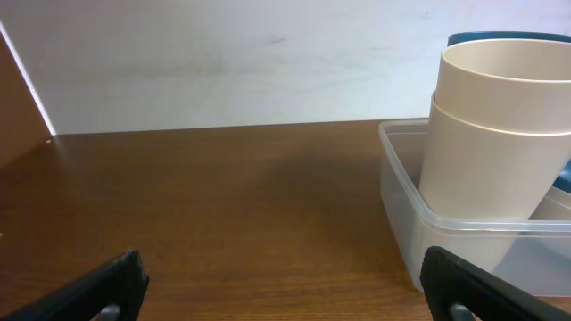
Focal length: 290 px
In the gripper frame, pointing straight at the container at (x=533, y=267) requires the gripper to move down.
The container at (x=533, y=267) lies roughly 0.25 metres from the fingertips.
